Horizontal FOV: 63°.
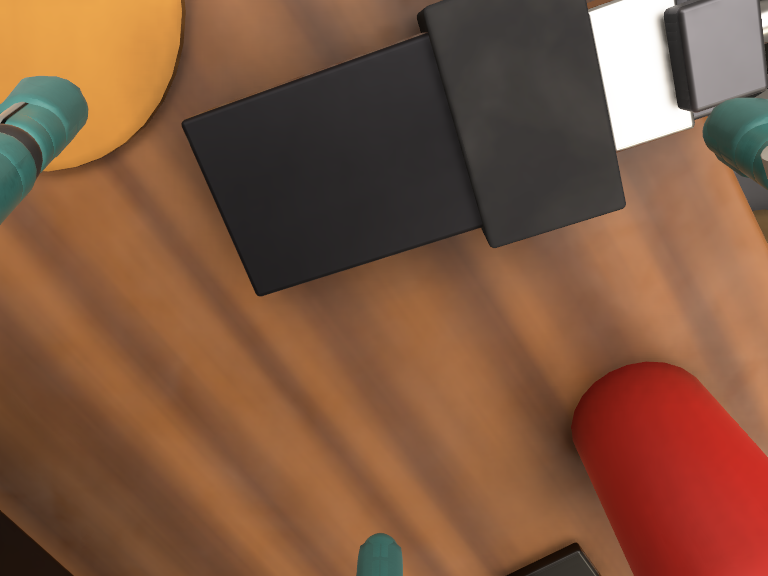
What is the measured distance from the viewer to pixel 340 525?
345mm

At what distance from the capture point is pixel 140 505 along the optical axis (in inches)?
13.43

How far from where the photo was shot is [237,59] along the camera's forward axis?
256 millimetres

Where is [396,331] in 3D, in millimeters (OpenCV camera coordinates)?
(6, 21, 301)

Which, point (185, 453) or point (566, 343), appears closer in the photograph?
point (566, 343)

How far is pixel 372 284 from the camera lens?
0.958ft

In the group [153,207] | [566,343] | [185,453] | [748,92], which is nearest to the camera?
[748,92]

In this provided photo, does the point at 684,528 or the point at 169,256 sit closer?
the point at 684,528

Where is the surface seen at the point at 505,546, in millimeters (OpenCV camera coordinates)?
(68, 144, 350)

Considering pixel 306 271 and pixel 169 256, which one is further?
pixel 169 256

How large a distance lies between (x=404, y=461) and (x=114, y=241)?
0.588 ft

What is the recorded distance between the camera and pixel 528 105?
20.9cm

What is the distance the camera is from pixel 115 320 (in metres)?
0.300

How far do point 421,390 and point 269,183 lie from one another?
0.455 feet

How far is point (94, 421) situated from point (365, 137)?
0.213m

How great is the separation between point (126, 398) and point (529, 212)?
0.220 m

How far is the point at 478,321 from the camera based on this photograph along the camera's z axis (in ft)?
0.980

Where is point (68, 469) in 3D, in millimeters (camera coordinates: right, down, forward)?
(-167, 96, 333)

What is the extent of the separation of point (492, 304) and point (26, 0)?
0.750 ft

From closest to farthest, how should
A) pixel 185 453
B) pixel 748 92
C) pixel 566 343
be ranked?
pixel 748 92, pixel 566 343, pixel 185 453

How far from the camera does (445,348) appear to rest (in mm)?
304

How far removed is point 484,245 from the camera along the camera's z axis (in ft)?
0.934
